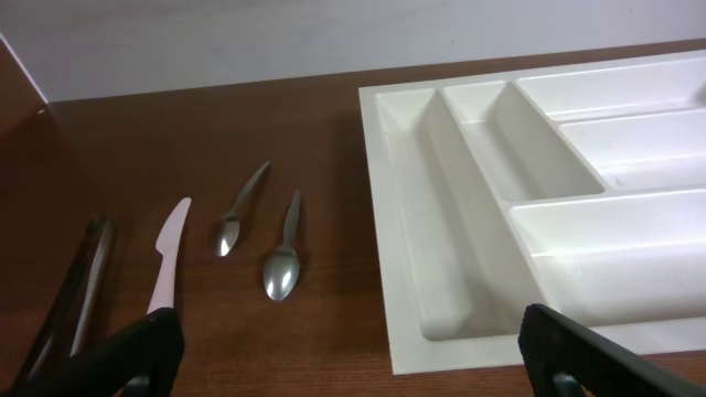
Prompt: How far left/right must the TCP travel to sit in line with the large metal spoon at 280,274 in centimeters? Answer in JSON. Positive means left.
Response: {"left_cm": 6}

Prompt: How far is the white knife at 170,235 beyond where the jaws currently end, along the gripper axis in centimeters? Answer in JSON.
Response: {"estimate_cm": 21}

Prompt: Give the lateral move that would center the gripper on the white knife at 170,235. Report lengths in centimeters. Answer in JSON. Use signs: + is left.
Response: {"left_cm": 17}

